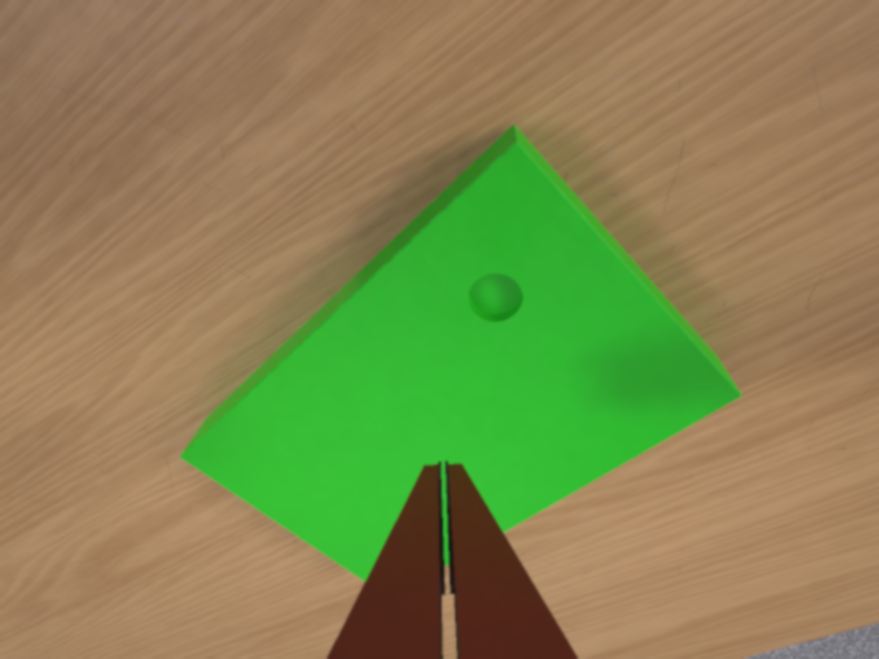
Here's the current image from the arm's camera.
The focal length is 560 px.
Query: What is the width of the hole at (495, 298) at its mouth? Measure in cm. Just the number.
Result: 1.4
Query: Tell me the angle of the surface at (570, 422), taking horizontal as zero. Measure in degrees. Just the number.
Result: 0
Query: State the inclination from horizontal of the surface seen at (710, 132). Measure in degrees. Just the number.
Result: 0
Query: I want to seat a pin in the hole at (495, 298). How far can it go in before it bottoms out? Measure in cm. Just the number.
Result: 0.4
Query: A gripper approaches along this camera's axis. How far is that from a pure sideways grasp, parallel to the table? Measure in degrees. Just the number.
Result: 59
